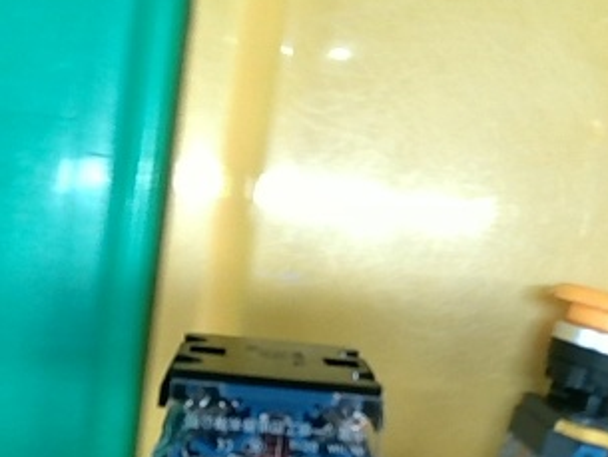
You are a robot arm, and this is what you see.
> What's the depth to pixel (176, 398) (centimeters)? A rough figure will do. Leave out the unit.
13
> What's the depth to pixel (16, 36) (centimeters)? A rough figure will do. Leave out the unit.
26
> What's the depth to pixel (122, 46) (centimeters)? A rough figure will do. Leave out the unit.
26
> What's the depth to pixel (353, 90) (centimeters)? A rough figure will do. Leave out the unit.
26
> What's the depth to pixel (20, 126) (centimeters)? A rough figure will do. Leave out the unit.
26
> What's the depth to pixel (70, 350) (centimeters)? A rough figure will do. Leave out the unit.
25
